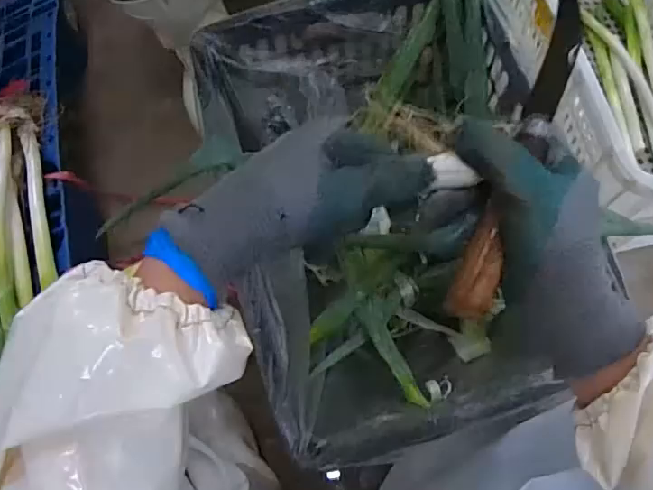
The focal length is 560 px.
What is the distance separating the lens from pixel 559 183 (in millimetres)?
278

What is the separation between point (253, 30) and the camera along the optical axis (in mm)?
601

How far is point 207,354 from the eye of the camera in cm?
24.9

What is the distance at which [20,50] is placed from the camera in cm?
79.4

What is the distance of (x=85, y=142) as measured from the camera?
92.2 cm

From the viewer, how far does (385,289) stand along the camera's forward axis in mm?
684

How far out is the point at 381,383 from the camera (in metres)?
0.599

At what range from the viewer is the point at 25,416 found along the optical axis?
213mm

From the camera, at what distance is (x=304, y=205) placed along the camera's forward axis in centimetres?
28.2
